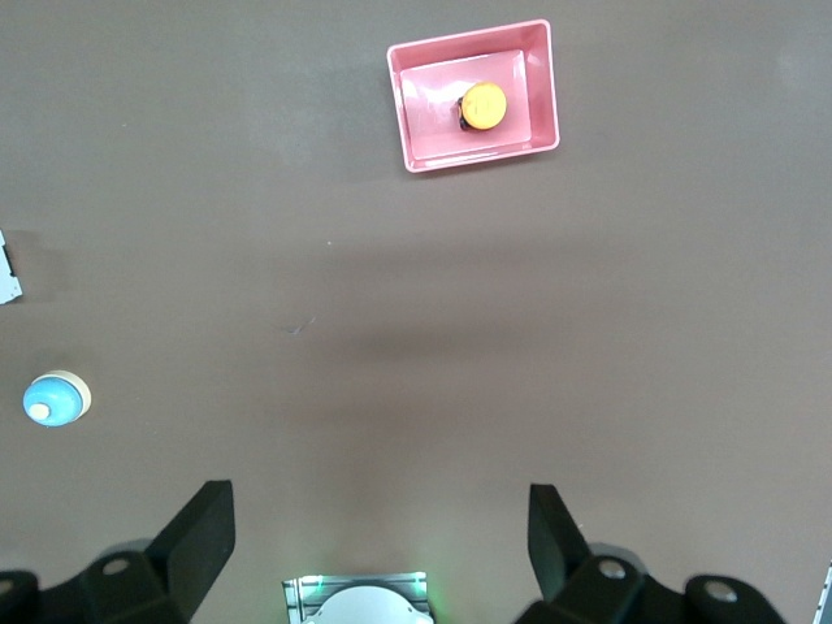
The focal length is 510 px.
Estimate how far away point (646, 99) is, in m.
0.52
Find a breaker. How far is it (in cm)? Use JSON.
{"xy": [9, 272], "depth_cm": 54.2}
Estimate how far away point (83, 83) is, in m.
0.50
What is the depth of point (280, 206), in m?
0.54
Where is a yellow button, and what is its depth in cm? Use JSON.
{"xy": [484, 107], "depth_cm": 44.3}
